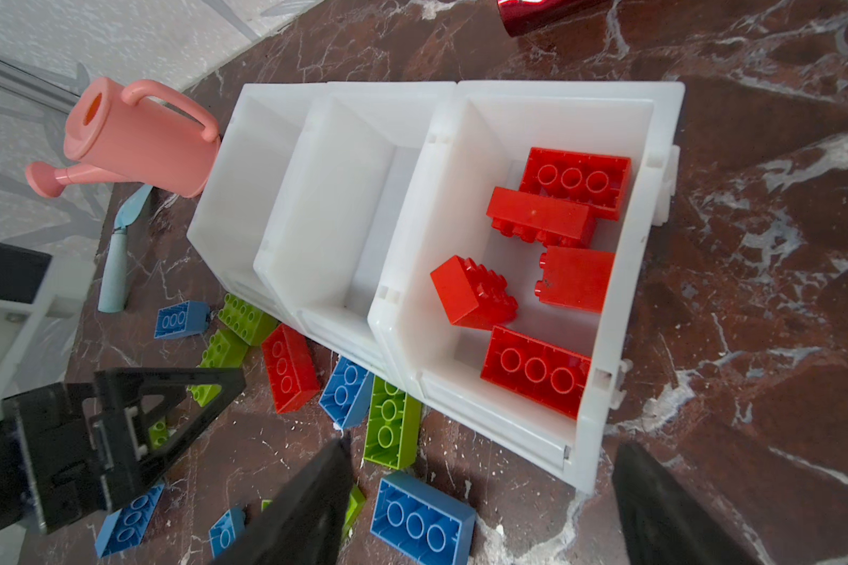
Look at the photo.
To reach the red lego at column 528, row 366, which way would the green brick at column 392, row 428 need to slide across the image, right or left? right
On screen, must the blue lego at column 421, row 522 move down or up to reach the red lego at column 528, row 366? up
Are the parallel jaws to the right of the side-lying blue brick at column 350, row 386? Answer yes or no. yes
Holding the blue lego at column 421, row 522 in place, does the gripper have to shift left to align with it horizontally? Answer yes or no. yes
